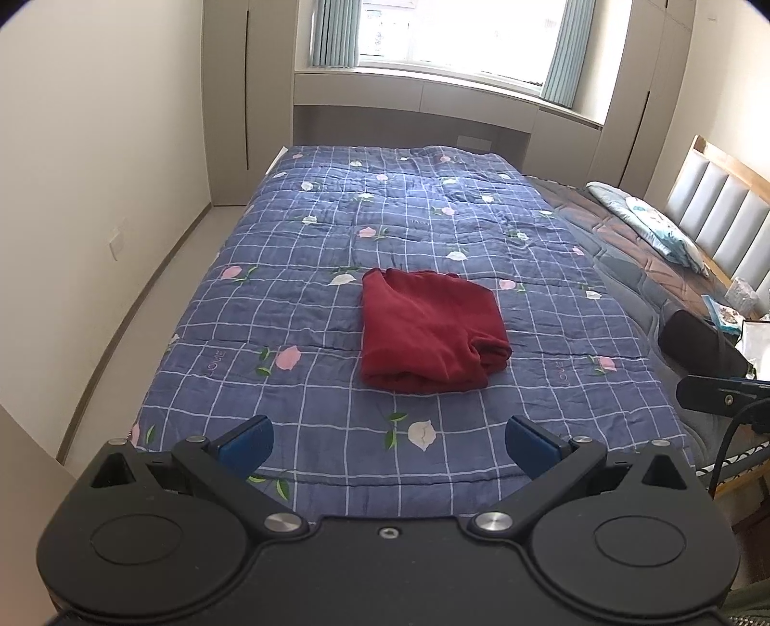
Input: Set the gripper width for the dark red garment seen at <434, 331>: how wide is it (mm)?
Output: Probably around 240 mm.
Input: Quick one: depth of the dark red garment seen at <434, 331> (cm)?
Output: Somewhere near 57.9 cm.
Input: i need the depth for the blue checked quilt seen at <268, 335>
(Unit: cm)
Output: Approximately 59.0 cm.
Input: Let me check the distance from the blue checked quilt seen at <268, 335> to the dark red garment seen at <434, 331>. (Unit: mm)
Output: About 277 mm.
